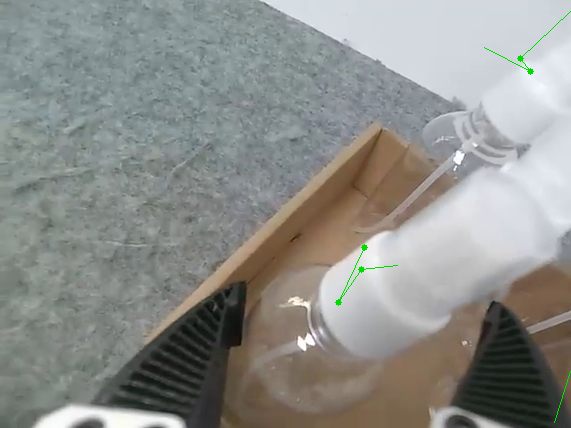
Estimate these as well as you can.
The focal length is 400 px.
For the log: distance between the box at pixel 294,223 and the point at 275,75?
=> 172 millimetres.
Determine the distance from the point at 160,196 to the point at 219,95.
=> 110 millimetres.
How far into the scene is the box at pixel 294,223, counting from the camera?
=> 254 millimetres.
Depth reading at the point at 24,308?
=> 211 millimetres.
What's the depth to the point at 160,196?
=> 268 millimetres.
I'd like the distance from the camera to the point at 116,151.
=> 276 millimetres.
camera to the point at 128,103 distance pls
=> 299 millimetres.
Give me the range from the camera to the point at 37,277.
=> 221 millimetres.
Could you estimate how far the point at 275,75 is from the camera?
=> 364 millimetres.
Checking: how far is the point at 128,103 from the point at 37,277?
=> 142 millimetres.
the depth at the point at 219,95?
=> 331 millimetres.
